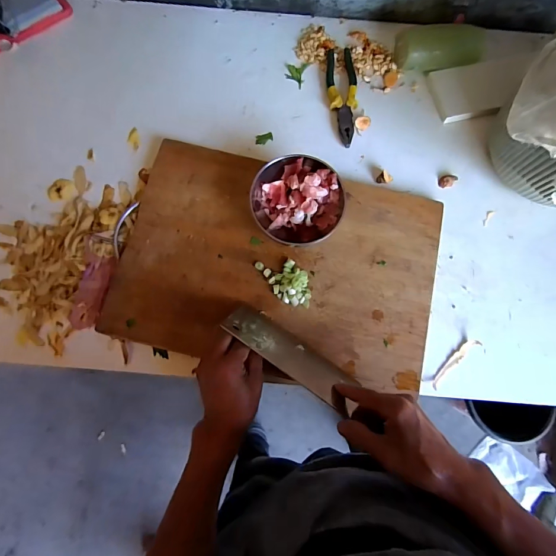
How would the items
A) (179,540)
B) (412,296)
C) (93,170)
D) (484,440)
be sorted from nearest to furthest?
(179,540) → (412,296) → (93,170) → (484,440)

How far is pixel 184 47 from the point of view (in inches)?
26.10

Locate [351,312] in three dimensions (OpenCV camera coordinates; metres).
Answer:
(0.114, 0.053, 0.537)

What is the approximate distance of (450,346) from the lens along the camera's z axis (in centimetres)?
54.1

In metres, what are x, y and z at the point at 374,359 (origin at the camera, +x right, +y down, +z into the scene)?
(0.145, 0.120, 0.521)

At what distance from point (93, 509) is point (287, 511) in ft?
4.022

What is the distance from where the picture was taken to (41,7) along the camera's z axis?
64.8cm

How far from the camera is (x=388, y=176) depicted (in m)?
0.594

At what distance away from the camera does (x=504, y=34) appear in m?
0.700

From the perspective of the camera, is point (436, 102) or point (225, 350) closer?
point (225, 350)

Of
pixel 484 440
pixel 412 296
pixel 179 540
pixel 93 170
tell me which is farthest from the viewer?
pixel 484 440

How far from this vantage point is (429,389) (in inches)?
20.54

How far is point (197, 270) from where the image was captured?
54.6cm

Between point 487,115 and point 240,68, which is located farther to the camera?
point 240,68

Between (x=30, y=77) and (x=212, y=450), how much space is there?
72.4cm

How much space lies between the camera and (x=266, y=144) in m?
0.612

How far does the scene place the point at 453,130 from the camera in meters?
0.605

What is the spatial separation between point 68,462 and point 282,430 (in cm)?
77.6

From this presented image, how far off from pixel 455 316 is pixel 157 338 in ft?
1.519

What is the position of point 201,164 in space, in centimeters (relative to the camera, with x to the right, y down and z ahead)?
(-12.7, -18.9, 57.6)

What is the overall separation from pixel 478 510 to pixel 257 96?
67.3 centimetres

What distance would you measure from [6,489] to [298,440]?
105.3 centimetres

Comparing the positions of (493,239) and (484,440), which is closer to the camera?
(493,239)
